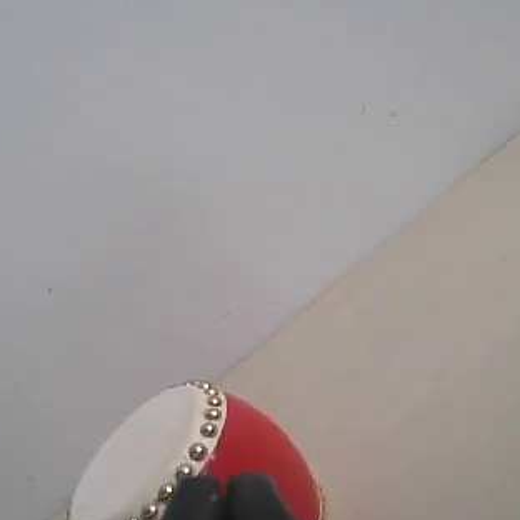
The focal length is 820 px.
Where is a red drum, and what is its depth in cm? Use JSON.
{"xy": [192, 432], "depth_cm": 43.3}
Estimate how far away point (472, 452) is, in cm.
42.6
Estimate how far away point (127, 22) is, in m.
0.588
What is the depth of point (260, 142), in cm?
63.4
